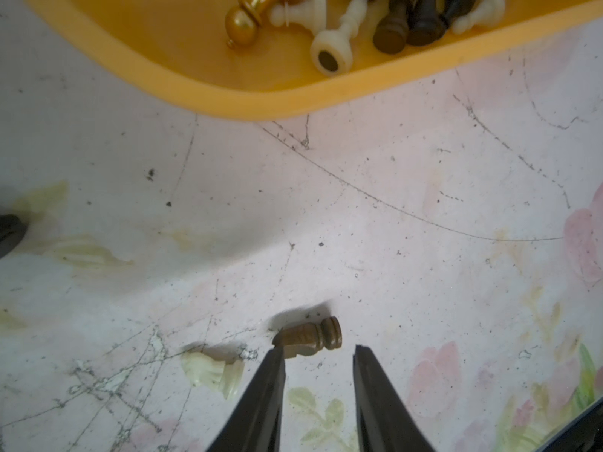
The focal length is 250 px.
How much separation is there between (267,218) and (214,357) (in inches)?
3.01

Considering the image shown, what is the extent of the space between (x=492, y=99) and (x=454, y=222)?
0.076 meters

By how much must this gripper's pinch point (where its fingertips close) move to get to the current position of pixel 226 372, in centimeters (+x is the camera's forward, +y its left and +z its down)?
(3.7, 4.5, 2.1)

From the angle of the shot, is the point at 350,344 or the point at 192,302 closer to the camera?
the point at 192,302

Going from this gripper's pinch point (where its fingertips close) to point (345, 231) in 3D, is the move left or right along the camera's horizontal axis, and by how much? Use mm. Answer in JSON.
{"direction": "right", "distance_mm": 19}

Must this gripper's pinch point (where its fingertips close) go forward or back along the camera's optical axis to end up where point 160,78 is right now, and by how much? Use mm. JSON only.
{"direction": "back", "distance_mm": 43}

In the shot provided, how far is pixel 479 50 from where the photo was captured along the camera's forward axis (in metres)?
0.070

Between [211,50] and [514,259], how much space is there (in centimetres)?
24.0

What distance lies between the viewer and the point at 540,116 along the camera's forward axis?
16.5 centimetres

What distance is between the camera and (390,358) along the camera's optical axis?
0.583 ft

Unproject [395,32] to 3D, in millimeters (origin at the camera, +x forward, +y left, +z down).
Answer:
(113, -44, -84)

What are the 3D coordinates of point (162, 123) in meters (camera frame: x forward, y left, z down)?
(0.113, 0.059, -0.041)

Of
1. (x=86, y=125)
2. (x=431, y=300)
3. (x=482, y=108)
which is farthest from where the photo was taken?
(x=431, y=300)

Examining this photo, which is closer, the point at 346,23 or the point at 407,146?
the point at 346,23

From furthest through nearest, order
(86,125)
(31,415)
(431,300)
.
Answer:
(431,300) > (31,415) > (86,125)

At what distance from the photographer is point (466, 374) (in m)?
0.204

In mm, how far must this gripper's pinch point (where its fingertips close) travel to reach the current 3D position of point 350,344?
78

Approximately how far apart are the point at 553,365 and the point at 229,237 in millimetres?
331

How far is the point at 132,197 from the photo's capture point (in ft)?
0.382

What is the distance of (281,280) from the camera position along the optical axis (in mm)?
142

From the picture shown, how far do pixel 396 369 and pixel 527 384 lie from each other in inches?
6.49

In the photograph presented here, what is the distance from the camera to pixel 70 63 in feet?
0.332

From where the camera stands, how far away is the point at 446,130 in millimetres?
148

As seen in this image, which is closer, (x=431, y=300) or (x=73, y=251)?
(x=73, y=251)

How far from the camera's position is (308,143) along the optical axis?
0.426ft

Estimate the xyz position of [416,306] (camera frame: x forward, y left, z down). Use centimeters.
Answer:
(17.3, -8.1, 5.3)

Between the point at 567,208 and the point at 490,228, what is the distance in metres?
0.083
